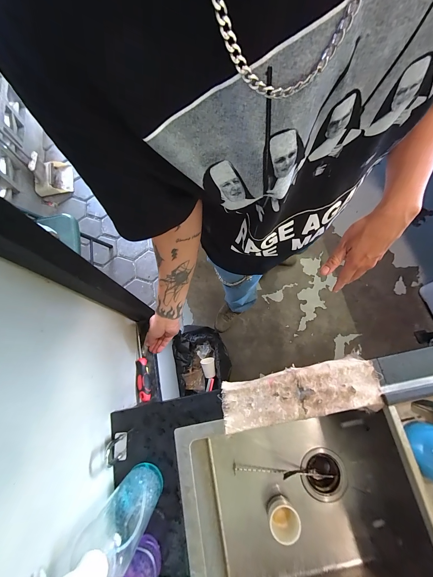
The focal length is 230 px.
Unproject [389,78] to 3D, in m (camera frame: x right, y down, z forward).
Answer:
(0.131, -0.159, 0.178)

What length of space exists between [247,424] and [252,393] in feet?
0.173

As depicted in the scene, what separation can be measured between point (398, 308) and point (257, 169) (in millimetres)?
1698

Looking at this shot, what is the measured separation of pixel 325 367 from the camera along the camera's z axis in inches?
17.97

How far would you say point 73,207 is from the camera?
1810 mm

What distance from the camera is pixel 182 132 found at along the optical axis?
0.612 feet

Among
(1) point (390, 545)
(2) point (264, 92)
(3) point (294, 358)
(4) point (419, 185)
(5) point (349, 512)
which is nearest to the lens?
(2) point (264, 92)

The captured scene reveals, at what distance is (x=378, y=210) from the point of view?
1.187ft

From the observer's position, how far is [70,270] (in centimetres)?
33.4

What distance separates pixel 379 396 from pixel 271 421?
20.6cm

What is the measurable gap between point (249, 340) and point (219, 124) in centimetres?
127.7

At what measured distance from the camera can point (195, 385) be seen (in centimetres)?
113.1

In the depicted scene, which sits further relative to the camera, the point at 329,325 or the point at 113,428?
the point at 329,325

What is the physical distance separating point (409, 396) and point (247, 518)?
45.5cm

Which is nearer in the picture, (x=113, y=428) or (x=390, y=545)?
(x=113, y=428)

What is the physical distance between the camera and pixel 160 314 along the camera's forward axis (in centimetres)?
54.1

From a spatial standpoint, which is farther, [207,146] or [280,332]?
[280,332]

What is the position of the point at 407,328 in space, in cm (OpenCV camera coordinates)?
(115.1, 24.2, 140.8)

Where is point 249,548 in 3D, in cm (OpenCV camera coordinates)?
(7.4, 58.0, 52.2)

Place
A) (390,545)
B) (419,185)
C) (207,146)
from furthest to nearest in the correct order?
(390,545), (419,185), (207,146)

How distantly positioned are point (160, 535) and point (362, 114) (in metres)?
0.619

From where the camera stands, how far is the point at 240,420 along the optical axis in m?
0.425

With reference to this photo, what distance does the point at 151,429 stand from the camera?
1.402 feet
